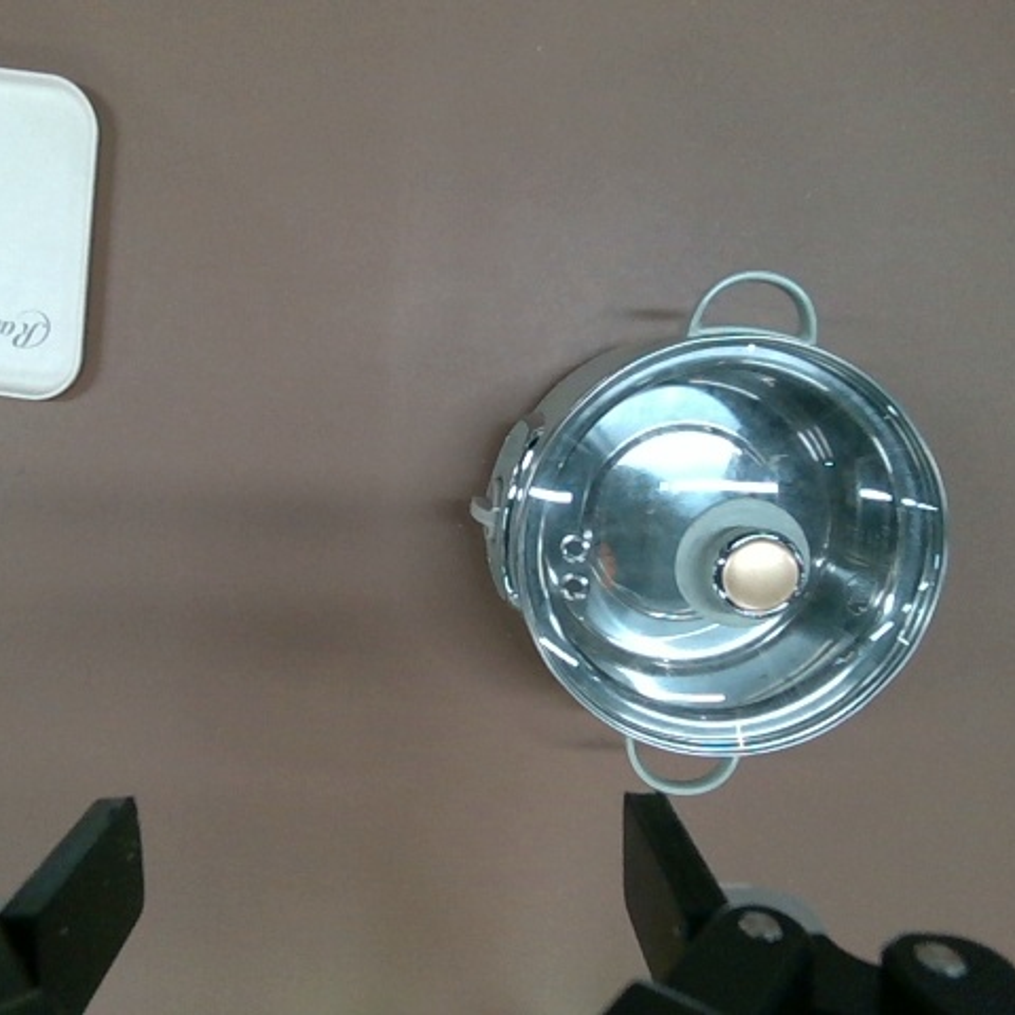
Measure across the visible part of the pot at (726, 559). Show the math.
Physical size ≈ 24.2 cm
Edge pixels: (543, 656), (903, 416)
Size in the image = sqrt((903 - 543)^2 + (656 - 416)^2) = 433 px
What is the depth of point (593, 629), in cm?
53.3
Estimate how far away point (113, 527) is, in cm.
60.4
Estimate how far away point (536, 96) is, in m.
0.55
